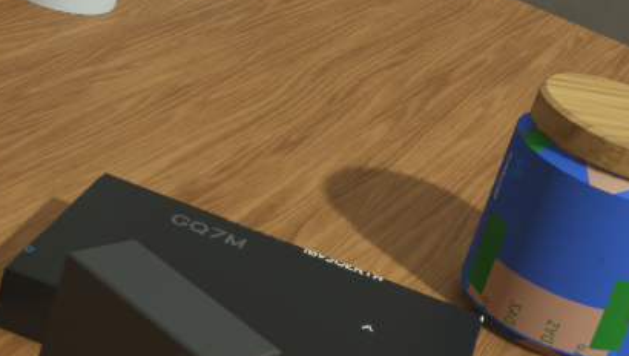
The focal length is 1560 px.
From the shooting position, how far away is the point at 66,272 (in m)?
0.442

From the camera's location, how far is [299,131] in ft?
2.487

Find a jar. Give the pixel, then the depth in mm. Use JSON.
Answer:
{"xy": [589, 220], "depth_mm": 594}

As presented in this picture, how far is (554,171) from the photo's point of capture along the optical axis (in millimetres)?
597

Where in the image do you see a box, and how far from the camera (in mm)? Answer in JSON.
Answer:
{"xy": [324, 316], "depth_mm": 548}

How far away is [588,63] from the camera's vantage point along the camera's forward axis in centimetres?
101.3

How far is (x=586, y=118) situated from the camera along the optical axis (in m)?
0.594

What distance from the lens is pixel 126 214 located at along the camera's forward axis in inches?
22.59

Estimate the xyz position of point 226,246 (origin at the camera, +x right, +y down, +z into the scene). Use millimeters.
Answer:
(-32, 25, 574)

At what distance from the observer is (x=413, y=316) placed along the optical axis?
56.8 centimetres

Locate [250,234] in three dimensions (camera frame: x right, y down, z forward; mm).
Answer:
(-24, 21, 589)

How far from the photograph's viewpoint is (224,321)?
0.431 m
